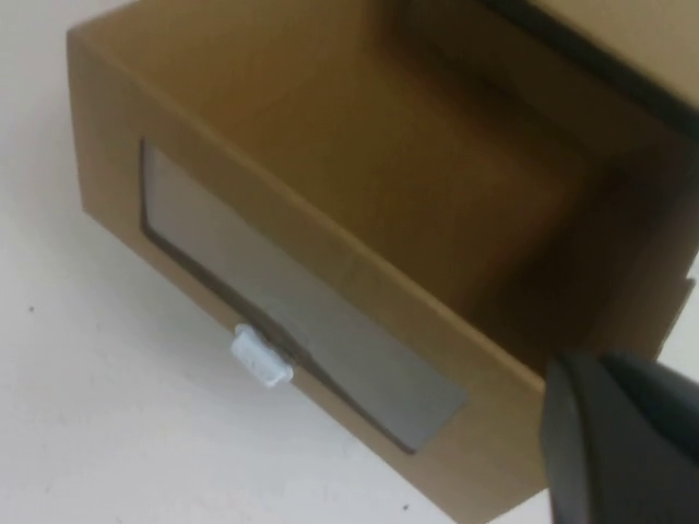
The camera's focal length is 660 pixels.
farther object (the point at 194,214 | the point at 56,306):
The point at 56,306.
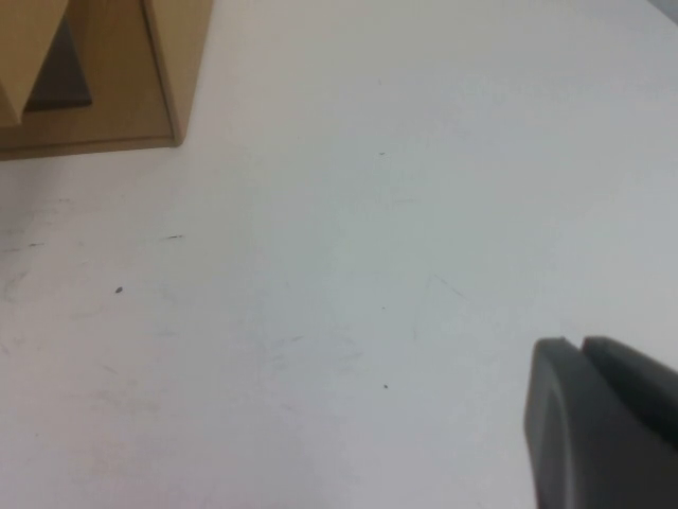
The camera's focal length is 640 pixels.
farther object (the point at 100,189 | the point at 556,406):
The point at 100,189.
